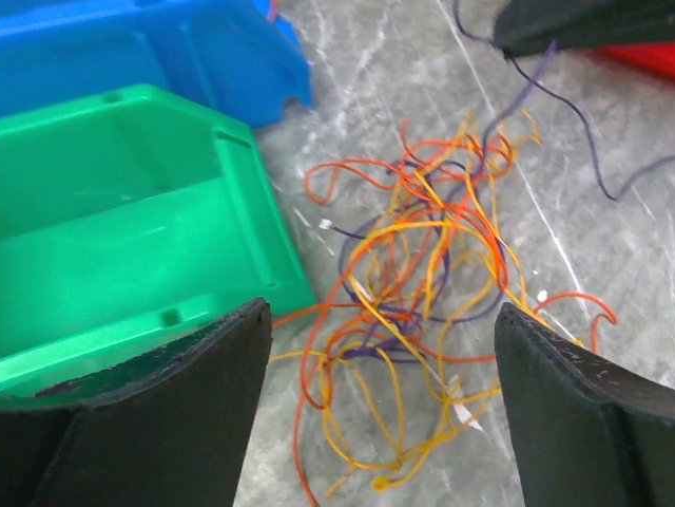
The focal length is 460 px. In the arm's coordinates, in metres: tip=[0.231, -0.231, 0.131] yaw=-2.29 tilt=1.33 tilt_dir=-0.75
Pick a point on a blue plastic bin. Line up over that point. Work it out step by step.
Blue plastic bin: at (46, 52)
Spot straight below the gripper: (366, 375)
Gap right in the image ≈ -0.144 m
Gap up in the image ≈ 0.110 m
Image right, in the arm's axes = (cos(yaw), sin(yaw)) = (cos(-2.29), sin(-2.29)) = (-0.659, -0.752)
Image up, in the arm's axes = (-sin(yaw), cos(yaw)) = (0.752, -0.659)
Move = gap right · image right + gap up · image up = -0.144 · (-0.659, -0.752) + 0.110 · (0.752, -0.659) = (0.178, 0.036) m
Goal = tip + move = (0.231, -0.231) + (0.178, 0.036) = (0.409, -0.195) m
Length of the move = √(0.178² + 0.036²) = 0.182 m
Already lined up (within 0.02 m)? 0.182 ≥ 0.02, so no
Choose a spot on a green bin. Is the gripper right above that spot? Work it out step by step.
Green bin: at (121, 232)
Spot straight below the gripper: (366, 375)
Gap right in the image ≈ -0.147 m
Gap up in the image ≈ 0.076 m
Image right, in the arm's axes = (cos(yaw), sin(yaw)) = (cos(-2.29), sin(-2.29)) = (-0.659, -0.752)
Image up, in the arm's axes = (-sin(yaw), cos(yaw)) = (0.752, -0.659)
Move = gap right · image right + gap up · image up = -0.147 · (-0.659, -0.752) + 0.076 · (0.752, -0.659) = (0.154, 0.060) m
Goal = tip + move = (0.231, -0.231) + (0.154, 0.060) = (0.385, -0.171) m
Length of the move = √(0.154² + 0.060²) = 0.165 m
Lined up (within 0.02 m)? 0.165 ≥ 0.02, so no
